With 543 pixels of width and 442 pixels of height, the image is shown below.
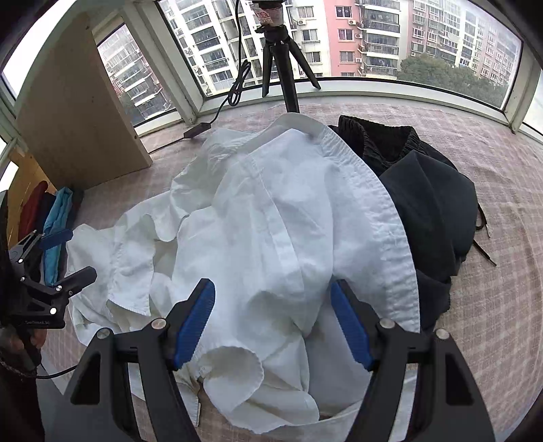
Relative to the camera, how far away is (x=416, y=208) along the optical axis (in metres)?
0.115

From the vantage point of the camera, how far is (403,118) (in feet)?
0.964

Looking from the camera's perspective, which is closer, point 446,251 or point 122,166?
point 446,251

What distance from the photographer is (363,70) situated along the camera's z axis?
31.8 centimetres

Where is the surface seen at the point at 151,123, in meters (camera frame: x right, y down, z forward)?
(-0.325, -0.277, 0.443)

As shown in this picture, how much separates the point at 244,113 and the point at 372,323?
42.1 centimetres

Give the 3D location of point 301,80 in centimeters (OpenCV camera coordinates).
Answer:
(6.2, -30.8, 36.1)

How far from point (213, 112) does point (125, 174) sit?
0.847ft

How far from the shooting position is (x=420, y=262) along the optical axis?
0.108m

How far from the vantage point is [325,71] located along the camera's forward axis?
1.109 feet

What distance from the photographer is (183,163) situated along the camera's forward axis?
352mm

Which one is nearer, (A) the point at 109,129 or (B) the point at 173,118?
(A) the point at 109,129

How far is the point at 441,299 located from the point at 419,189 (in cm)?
7.9

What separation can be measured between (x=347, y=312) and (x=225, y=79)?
18.95 inches

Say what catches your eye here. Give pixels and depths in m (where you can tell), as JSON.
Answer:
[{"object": "black tripod", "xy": [282, 58], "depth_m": 0.216}, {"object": "crumpled white cotton shirt", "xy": [272, 238]}, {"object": "dark black garment", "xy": [431, 204], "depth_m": 0.113}]

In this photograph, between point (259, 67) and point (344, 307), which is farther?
point (259, 67)

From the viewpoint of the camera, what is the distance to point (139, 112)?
0.415 metres

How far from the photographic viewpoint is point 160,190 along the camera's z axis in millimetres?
336
